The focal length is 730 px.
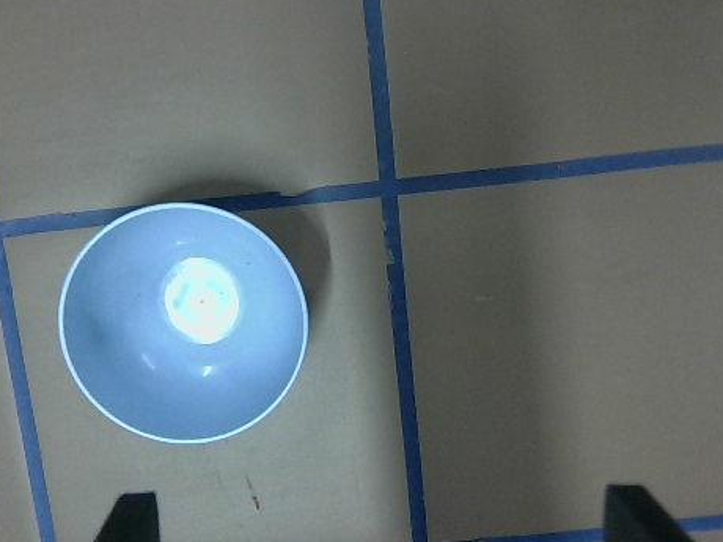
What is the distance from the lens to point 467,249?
44.2 cm

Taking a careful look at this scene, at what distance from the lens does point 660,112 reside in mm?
430

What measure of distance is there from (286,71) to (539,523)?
326 mm

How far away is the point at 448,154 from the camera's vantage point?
0.430 meters

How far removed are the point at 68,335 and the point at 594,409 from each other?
1.045 ft

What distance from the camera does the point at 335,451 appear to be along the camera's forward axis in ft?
1.534

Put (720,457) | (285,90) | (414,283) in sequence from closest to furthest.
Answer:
(285,90)
(414,283)
(720,457)

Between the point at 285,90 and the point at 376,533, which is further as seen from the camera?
the point at 376,533

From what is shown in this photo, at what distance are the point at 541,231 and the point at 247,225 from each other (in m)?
0.176

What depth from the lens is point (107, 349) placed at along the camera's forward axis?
0.418 metres

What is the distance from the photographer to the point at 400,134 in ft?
1.399

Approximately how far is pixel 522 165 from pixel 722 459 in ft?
0.750

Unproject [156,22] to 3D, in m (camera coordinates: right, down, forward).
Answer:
(-0.118, -0.143, 0.407)

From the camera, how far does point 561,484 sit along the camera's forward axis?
0.477 metres

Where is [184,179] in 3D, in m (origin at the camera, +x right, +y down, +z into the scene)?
(-0.106, -0.054, 0.428)

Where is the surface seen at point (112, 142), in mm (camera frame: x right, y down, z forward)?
(-147, -76, 421)

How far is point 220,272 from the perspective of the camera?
435mm

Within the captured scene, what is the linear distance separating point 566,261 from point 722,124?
118 mm

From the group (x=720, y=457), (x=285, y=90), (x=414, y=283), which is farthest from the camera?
(x=720, y=457)

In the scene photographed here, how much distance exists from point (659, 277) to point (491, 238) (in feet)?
0.343

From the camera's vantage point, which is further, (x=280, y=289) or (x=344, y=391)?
(x=344, y=391)

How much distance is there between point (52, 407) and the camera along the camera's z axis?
455 mm
